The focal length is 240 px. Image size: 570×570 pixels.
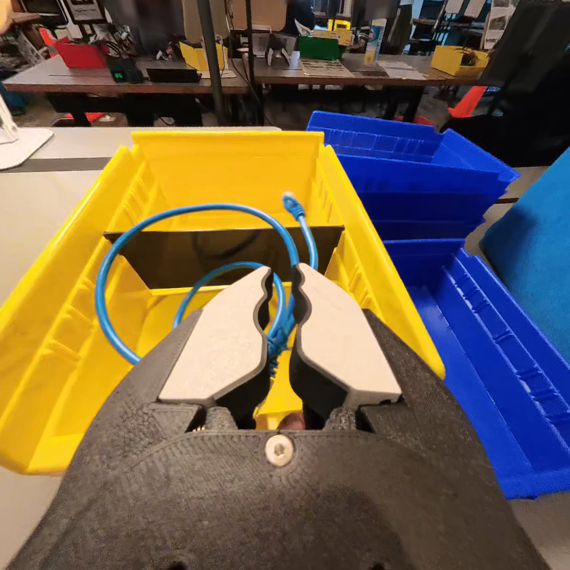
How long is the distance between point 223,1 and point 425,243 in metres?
1.81

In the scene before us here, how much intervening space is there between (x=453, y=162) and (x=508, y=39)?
1.23 meters

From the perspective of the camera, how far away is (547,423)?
0.26 metres

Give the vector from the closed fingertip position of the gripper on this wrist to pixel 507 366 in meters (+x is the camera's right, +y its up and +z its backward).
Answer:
(0.279, -0.111, -0.155)

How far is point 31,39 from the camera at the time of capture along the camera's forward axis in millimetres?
2962

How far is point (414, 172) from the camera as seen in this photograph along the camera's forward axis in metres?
0.33

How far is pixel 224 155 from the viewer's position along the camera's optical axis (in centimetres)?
28.2

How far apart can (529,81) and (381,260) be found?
5.656ft

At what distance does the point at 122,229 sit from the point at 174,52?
2.15 metres

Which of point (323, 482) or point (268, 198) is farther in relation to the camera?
point (268, 198)

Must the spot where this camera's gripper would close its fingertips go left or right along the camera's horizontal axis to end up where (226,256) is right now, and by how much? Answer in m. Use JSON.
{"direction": "left", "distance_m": 0.053}

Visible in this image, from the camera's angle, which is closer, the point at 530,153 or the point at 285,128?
the point at 530,153

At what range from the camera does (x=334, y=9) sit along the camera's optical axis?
8.496ft

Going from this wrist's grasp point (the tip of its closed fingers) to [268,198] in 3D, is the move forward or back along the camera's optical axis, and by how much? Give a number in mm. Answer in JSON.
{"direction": "forward", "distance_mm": 182}

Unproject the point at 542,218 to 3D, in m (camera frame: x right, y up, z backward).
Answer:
(0.404, 0.104, -0.376)

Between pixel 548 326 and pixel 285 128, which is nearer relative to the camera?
pixel 548 326

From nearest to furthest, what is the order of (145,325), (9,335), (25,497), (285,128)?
(9,335) < (25,497) < (145,325) < (285,128)

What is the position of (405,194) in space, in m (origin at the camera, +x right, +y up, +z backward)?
(0.181, 0.136, -0.360)

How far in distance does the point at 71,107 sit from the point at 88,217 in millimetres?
1899

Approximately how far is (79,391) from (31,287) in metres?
0.07

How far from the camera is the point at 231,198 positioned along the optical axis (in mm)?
319

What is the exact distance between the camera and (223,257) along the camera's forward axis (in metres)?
0.22

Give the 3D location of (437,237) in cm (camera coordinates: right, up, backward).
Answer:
(26.7, 8.2, -41.8)

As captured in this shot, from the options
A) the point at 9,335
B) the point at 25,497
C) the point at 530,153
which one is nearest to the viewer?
the point at 9,335

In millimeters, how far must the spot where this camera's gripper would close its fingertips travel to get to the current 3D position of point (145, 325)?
163

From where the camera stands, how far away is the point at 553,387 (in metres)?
0.26

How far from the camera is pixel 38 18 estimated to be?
9.911 ft
